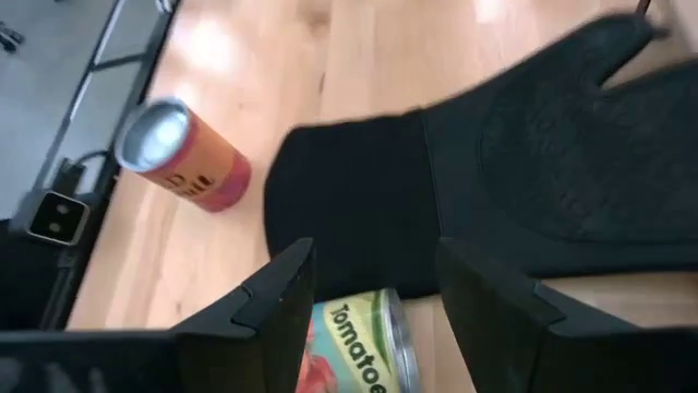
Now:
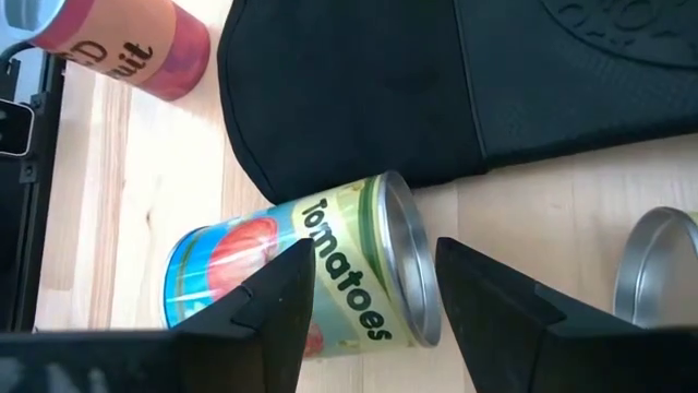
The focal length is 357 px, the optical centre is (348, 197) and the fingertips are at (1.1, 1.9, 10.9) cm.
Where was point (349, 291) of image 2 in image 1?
[364, 369]
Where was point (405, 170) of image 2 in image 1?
[397, 288]
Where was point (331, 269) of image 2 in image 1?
[352, 353]
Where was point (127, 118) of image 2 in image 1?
[171, 221]
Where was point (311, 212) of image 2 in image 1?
[338, 313]
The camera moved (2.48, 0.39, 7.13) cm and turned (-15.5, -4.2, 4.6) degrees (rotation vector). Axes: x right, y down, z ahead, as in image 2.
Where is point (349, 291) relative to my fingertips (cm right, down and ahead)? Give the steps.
Same point in image 1: (364, 369)
Lens distortion: small
Corrected for the turn = (364, 369) rotated by (15.5, 4.2, -4.6) degrees = (397, 260)
Parallax in x = 397 − 349 = 48 px
Pixels from centre = 397 − 348 = 49 px
Depth = (focal length × move right − pixels from centre × move ahead) ÷ parallax = (357 × 2.48 − 49 × 7.13) ÷ 48 = (885.36 − 349.37) ÷ 48 = 535.99 ÷ 48 = 11.2 cm
Right of the camera = (x − centre x) × depth ÷ focal length = (349 − 348) × 11.2 ÷ 357 = 0.0 cm
Down from the camera = (y − centre y) × depth ÷ focal length = (291 − 197) × 11.2 ÷ 357 = 2.9 cm
Offset = (right, down, depth) − fingertips = (0.0, 2.9, 11.2) − (1.1, 1.9, 10.9) = (-1.1, 1.0, 0.3) cm
Is that point where the fingertips would close? maybe
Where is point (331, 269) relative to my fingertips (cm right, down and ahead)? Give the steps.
Same point in image 1: (352, 353)
Lens distortion: small
Corrected for the turn = (352, 353) rotated by (15.5, 4.2, -4.6) degrees = (385, 247)
Parallax in x = 385 − 331 = 54 px
Pixels from centre = 385 − 348 = 37 px
Depth = (focal length × move right − pixels from centre × move ahead) ÷ parallax = (357 × 2.48 − 37 × 7.13) ÷ 54 = (885.36 − 263.81) ÷ 54 = 621.55 ÷ 54 = 11.5 cm
Right of the camera = (x − centre x) × depth ÷ focal length = (331 − 348) × 11.5 ÷ 357 = -0.5 cm
Down from the camera = (y − centre y) × depth ÷ focal length = (269 − 197) × 11.5 ÷ 357 = 2.3 cm
Offset = (right, down, depth) − fingertips = (-0.5, 2.3, 11.5) − (1.1, 1.9, 10.9) = (-1.6, 0.4, 0.6) cm
Is that point where the fingertips would close? yes
